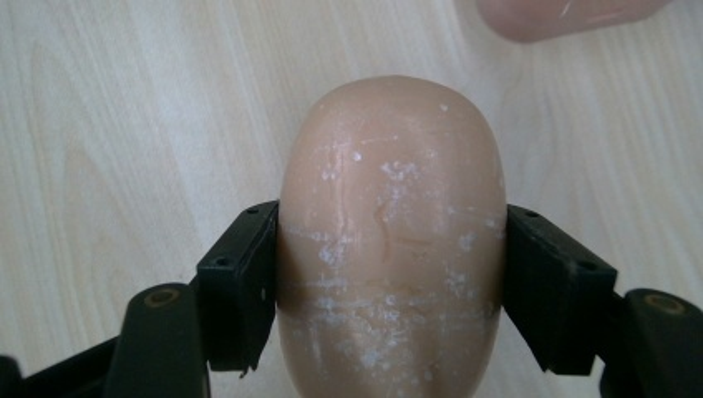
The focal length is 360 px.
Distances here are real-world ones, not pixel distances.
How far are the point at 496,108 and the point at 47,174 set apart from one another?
0.18 metres

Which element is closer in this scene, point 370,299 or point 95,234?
point 370,299

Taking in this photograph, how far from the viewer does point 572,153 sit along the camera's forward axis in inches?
5.97

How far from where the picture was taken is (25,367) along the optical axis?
14.0 cm

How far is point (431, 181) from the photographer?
0.225ft

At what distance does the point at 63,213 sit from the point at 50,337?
0.05 metres

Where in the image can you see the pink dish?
(572,15)

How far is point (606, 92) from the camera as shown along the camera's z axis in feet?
0.50

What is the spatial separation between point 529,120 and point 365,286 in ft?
0.40

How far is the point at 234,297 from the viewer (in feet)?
0.21

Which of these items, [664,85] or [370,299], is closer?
[370,299]

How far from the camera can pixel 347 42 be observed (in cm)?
14.9

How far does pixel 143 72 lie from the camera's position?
0.14m

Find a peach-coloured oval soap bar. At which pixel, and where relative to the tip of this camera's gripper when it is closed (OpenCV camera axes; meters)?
[390, 191], offset (-0.001, -0.008, -0.044)

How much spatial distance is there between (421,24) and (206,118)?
0.10 meters

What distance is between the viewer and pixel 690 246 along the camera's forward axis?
152mm

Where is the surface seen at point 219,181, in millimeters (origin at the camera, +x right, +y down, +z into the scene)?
(-53, -7, 145)

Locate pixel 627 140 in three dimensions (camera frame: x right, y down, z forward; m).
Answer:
(0.118, -0.025, 0.153)
